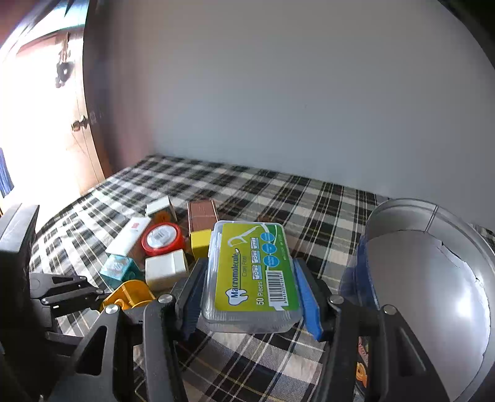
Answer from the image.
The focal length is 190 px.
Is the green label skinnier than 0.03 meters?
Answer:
No.
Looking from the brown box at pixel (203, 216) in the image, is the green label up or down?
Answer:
Down.
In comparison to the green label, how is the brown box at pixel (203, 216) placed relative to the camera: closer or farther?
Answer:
Farther.
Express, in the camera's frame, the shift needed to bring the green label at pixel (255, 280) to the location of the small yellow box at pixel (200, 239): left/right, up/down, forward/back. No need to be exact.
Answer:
Left: 0.06 meters / up: 0.01 meters / forward: 0.11 meters.
